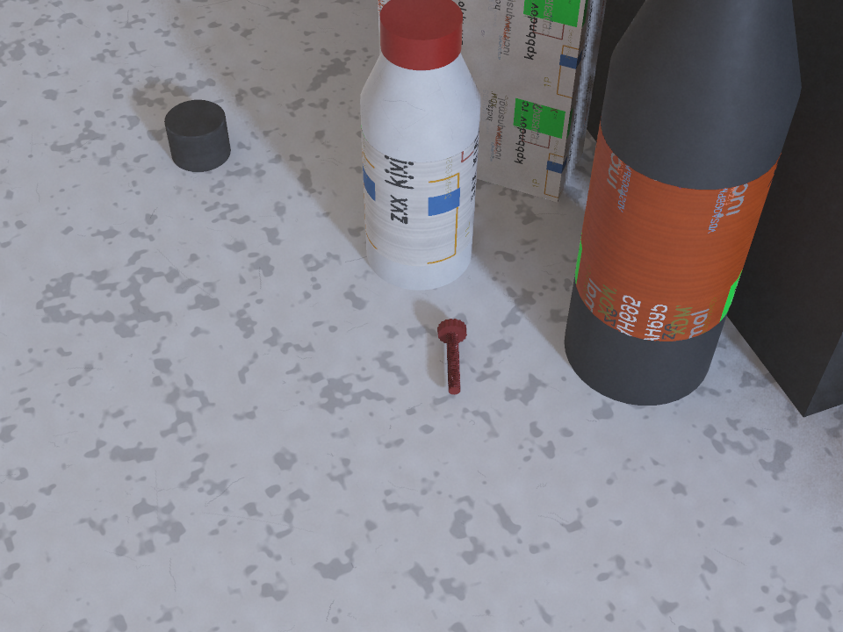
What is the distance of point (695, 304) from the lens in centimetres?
39.0

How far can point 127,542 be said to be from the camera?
1.289 feet

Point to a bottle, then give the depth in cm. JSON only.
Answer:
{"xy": [420, 147], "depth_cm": 41.3}

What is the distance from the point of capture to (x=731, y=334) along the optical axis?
0.459m

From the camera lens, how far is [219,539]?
1.293 ft

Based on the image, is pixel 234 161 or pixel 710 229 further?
pixel 234 161

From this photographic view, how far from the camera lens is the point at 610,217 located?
37.5 cm

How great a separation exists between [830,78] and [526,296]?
0.520 ft

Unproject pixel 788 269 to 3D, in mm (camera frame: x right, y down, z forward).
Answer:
(138, -18, 413)

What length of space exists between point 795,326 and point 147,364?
0.255m

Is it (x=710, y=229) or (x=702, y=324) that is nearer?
(x=710, y=229)

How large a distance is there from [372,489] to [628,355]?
4.25 inches

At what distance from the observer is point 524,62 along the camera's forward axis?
1.512 ft

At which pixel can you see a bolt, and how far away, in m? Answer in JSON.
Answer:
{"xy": [452, 338], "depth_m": 0.445}

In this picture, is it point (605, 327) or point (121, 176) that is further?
point (121, 176)

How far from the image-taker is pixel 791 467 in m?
0.416

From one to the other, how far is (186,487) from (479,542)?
0.362 ft

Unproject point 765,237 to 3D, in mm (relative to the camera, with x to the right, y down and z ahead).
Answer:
(132, -30, 422)

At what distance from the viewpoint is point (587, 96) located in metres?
0.496
